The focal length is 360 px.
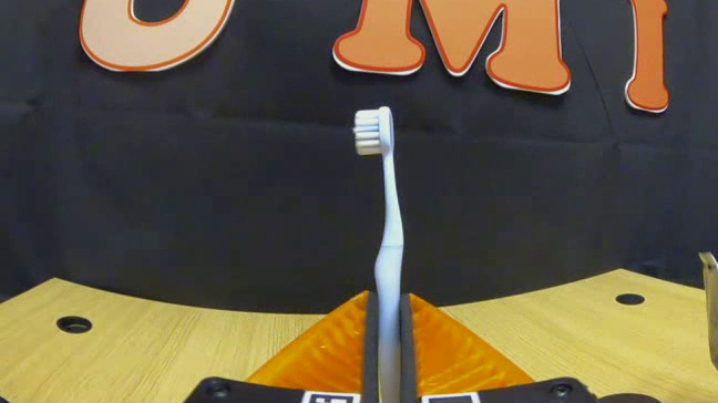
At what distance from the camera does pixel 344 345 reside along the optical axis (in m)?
0.10

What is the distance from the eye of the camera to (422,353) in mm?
97

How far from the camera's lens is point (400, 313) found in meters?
0.13

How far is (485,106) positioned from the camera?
1.619 feet

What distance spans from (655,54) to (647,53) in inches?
1.45

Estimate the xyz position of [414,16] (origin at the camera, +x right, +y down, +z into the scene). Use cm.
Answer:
(7.9, -30.4, 44.5)

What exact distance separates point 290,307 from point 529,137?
485 mm

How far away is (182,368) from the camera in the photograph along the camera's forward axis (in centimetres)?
35.3

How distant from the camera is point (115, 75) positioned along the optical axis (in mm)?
401

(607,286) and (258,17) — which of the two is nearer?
(258,17)

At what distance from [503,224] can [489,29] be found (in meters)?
0.36

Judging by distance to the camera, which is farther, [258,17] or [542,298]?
[542,298]

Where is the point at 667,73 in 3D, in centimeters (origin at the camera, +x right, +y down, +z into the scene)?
(73.3, -30.5, 54.9)

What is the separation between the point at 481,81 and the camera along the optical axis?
484 millimetres

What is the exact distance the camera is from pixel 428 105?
482 mm

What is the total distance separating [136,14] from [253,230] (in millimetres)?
406

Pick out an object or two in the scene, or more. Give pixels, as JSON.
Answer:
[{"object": "white toothbrush", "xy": [388, 246]}]
